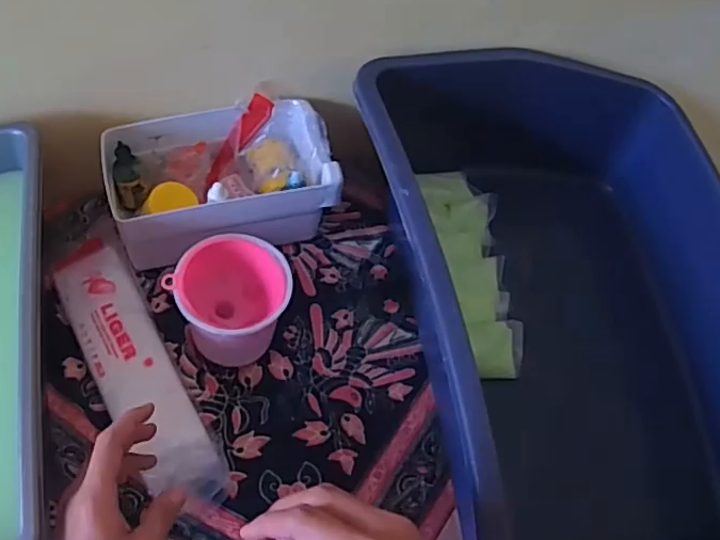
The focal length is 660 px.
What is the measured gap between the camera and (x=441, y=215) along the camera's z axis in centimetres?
65.0

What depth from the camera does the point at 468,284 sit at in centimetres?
60.9

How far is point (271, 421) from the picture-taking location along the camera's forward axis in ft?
1.706

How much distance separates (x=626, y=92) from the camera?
0.649 m

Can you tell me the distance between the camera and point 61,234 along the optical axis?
59.4 cm

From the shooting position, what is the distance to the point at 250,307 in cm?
52.7

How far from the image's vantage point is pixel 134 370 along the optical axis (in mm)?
507

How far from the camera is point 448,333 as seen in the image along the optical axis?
42.8 cm

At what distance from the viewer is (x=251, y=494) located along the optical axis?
483 millimetres
